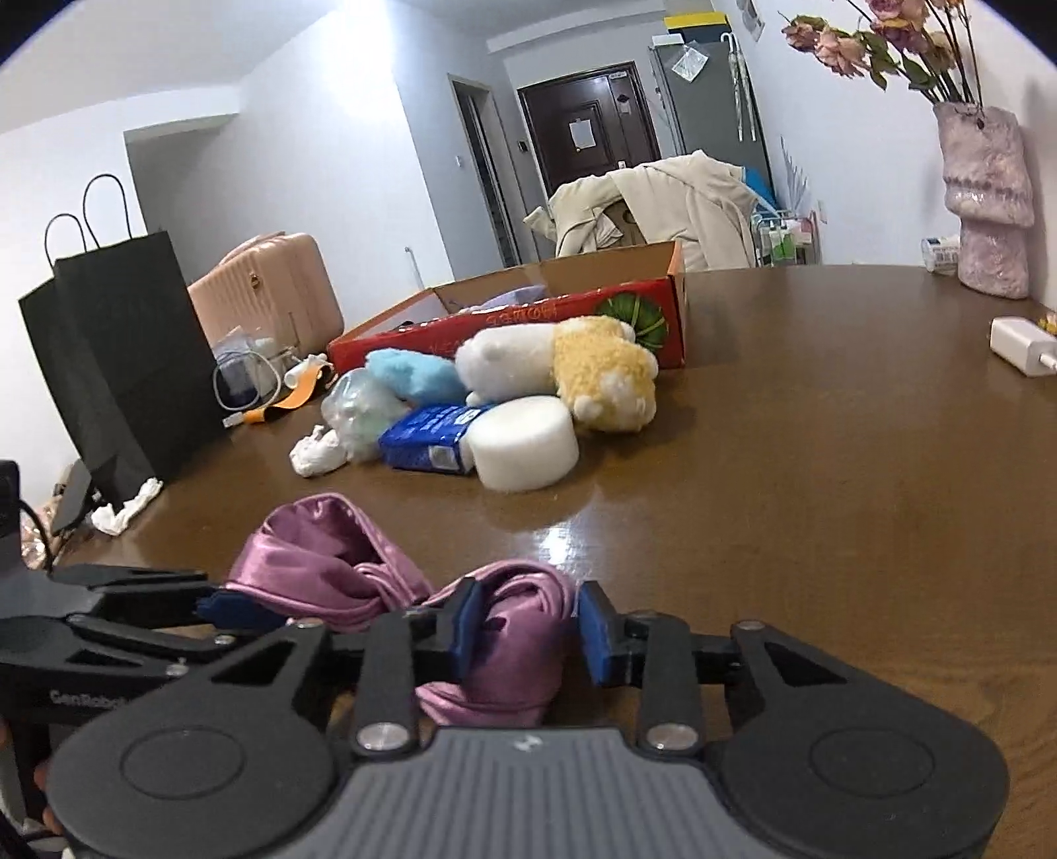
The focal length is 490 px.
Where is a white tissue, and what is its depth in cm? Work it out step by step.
Pixel: (522, 443)
Edge pixels: (475, 462), (573, 428)
Apparent span = sqrt((573 - 475)^2 + (462 - 428)^2) = 104 px
Physical span ≈ 5.7 cm
Depth = focal length * physical span / apparent span = 490 * 5.7 / 104 = 26.9 cm
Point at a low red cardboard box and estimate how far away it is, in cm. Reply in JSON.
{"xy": [633, 285], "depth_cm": 32.6}
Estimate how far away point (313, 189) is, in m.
2.67
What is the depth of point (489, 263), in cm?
330.4
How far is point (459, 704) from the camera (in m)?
0.12
